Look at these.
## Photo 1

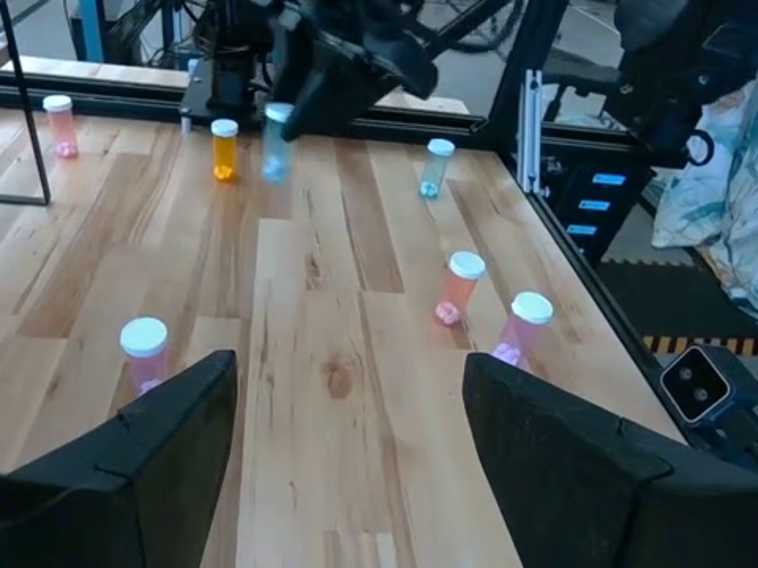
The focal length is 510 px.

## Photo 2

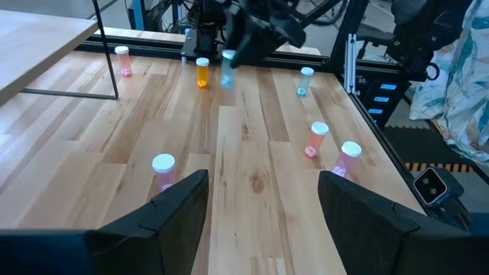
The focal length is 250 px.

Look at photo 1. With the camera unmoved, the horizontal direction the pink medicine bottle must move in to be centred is right.
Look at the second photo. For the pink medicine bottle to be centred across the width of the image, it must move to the right.
